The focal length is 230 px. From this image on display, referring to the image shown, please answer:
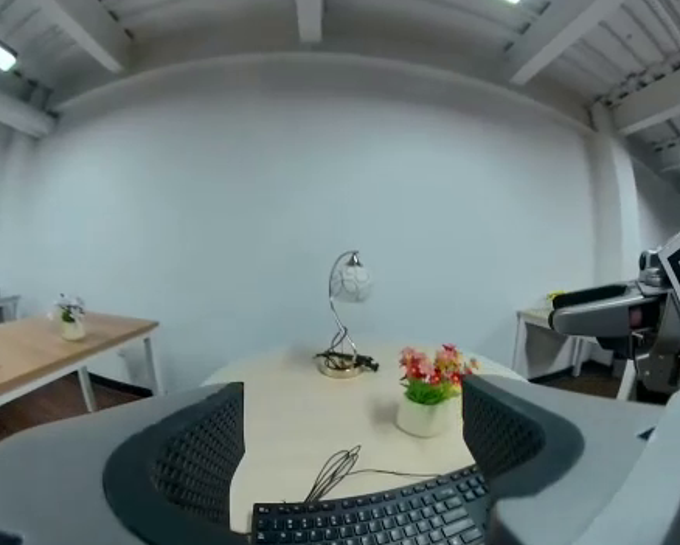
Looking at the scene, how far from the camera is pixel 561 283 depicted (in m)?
1.644

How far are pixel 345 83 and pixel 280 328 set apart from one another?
176.9 centimetres

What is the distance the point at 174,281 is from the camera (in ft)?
4.626

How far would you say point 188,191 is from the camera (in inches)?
54.29

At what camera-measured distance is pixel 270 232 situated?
1.438m

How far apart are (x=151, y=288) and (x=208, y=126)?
117.6cm

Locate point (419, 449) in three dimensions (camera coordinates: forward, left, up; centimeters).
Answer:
(37.5, -14.9, -34.3)

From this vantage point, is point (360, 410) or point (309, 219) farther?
point (309, 219)

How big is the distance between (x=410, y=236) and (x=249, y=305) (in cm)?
114.5

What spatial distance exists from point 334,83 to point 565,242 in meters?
2.409

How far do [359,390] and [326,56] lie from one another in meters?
2.004

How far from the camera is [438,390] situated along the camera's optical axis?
0.406 metres

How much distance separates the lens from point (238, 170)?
54.94 inches

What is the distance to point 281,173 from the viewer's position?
4.652 feet

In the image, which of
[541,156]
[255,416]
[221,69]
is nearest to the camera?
[255,416]

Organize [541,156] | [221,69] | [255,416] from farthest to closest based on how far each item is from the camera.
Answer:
1. [541,156]
2. [221,69]
3. [255,416]

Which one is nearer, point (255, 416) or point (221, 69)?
point (255, 416)

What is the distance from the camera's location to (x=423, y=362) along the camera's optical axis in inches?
16.89

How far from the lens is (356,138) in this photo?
1.437m

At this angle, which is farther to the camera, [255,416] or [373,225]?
[373,225]

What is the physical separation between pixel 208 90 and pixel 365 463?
217.6 cm

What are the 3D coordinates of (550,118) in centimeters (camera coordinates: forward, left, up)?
(153.6, -204.6, 152.1)

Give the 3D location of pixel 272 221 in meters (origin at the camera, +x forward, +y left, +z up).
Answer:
(1.434, 0.426, 0.321)
